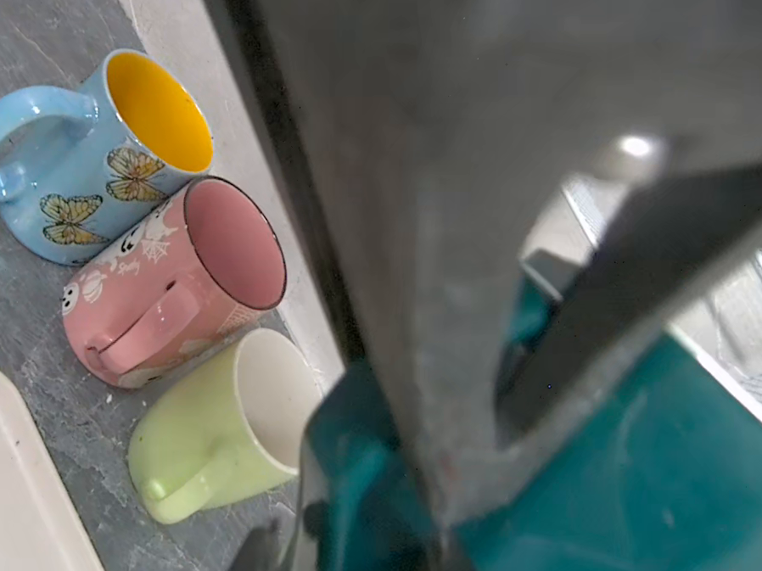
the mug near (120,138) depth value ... 31.2 cm
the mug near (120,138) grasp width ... 8.9 cm
